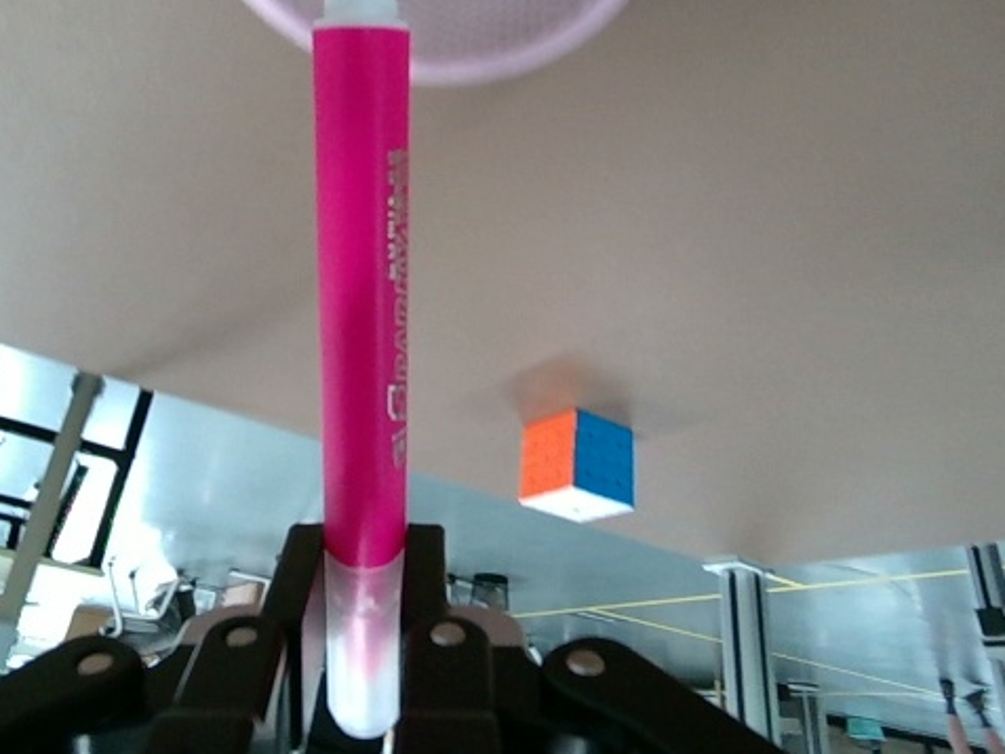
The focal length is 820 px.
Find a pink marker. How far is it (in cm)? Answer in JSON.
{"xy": [359, 34], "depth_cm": 11.4}
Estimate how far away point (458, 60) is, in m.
0.181
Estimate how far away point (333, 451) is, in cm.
13.6
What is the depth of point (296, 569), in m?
0.141
